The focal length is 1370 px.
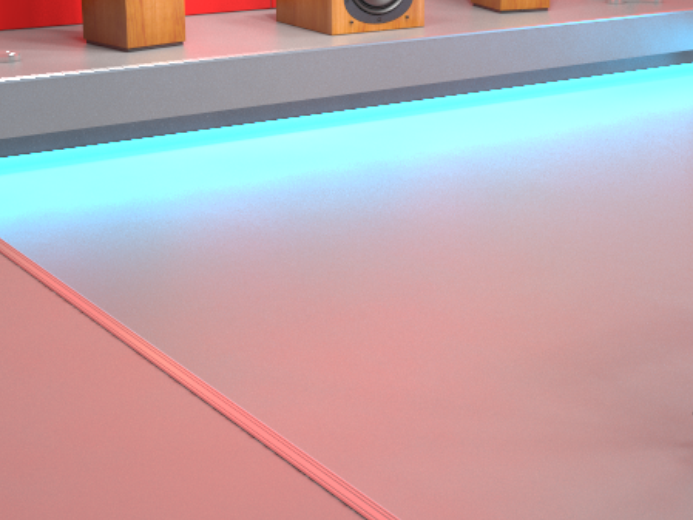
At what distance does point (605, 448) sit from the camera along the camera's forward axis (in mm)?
2099

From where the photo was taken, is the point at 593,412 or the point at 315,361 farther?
the point at 315,361

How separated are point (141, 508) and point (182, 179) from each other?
2.23 metres

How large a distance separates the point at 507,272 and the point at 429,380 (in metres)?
0.59

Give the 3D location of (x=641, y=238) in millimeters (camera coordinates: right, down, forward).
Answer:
(676, -48, 3099)

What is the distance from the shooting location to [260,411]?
7.40ft

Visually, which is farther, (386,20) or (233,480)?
(386,20)

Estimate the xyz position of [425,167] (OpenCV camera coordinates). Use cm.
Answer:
(21, -25, 372)

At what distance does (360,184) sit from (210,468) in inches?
82.3

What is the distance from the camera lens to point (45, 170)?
372 cm

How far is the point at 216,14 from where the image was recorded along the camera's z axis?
472 centimetres

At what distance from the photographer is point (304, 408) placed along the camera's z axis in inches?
89.1

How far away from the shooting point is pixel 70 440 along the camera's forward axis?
1.60 m

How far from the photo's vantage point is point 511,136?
406cm

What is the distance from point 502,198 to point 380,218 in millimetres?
352

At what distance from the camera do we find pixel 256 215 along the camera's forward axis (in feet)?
10.8

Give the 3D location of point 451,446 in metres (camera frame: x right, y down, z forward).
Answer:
(0.16, 0.29, 2.12)

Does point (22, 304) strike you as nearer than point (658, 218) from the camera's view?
Yes

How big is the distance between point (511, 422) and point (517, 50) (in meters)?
2.50

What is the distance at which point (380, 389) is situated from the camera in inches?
91.6

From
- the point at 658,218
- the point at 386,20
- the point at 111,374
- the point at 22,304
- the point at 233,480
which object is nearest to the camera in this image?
the point at 233,480

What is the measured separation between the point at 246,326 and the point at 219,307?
117 millimetres

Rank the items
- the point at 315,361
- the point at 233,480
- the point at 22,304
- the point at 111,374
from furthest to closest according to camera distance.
the point at 315,361 > the point at 22,304 > the point at 111,374 > the point at 233,480
